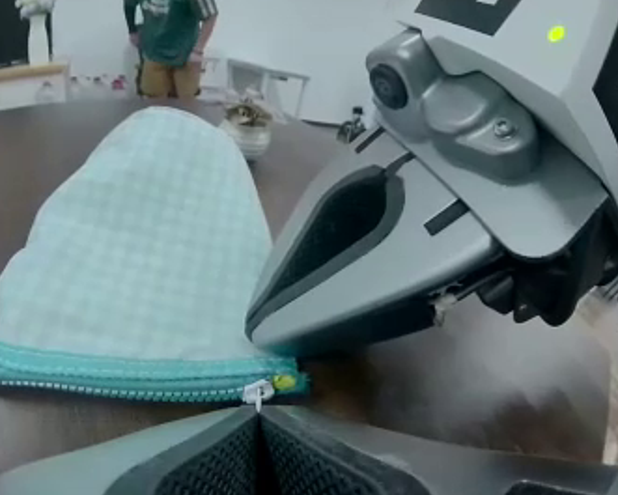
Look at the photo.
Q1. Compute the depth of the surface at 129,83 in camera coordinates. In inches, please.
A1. It's about 83 inches away.

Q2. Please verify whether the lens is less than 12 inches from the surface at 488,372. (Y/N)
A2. Y.

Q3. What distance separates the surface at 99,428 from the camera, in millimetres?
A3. About 76 millimetres.

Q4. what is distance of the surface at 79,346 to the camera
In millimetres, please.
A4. 90 millimetres from the camera.

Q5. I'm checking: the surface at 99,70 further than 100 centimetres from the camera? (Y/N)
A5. Y.

